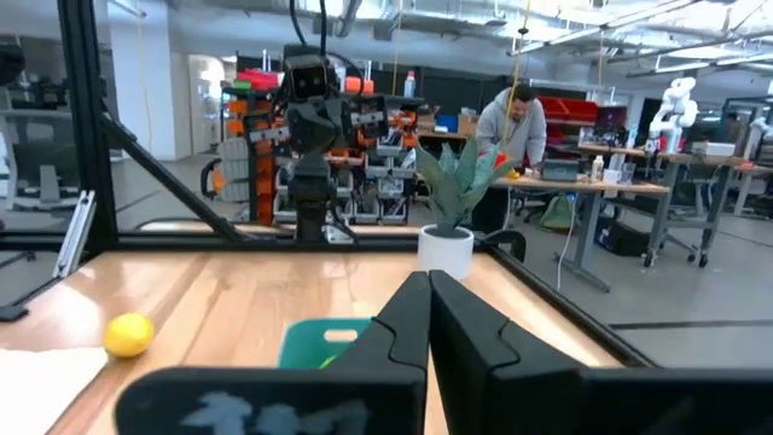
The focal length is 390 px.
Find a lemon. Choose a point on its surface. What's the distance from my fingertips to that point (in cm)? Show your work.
Where the fingertips would meet: at (425, 285), depth ≈ 10.9 cm
Lemon: at (129, 328), depth ≈ 39.3 cm
Ahead = object depth − fingertip depth = 39.3 − 10.9 = 28.4 cm
Right of the fingertips ≈ -27.2 cm
Down from the fingertips ≈ 9.3 cm
Distance = √(ahead² + right² + down²) = √(28.4² + (-27.2)² + 9.3²) = 40.4 cm
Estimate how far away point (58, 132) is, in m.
2.375
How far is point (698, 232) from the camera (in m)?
3.864
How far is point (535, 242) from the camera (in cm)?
369.7
